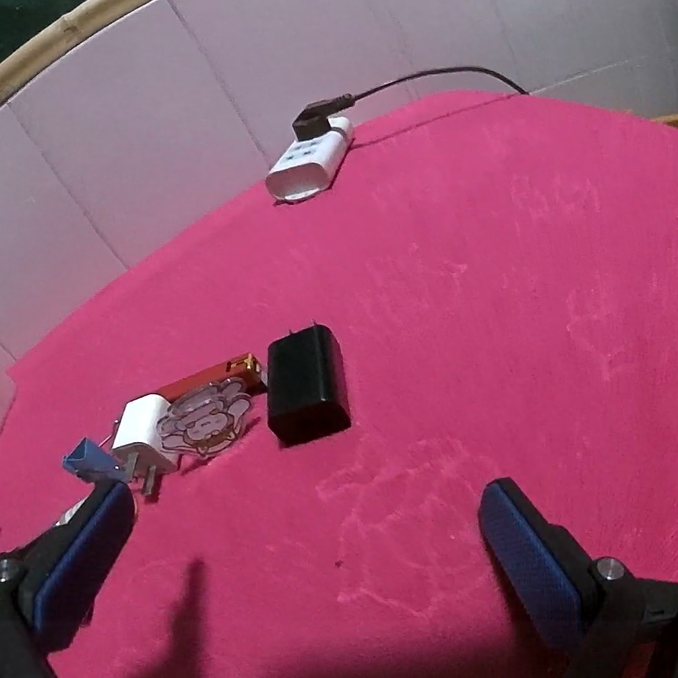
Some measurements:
Can I get the width of the black charger (m)? Reply in plain English. roughly 0.030m
Judging from the image, how far is the black charger located at (304, 370) from the white plug located at (309, 166) (m)? Reply in plain English. Just about 0.219m.
Please estimate the real-world length of the black charger, taking its longest visible dimension. I need it in m. Reply in plain English. About 0.045m.
Identify the one closer to the camera: the black charger or the white plug located at (309, 166). Reply in plain English. The black charger is nearer the lens.
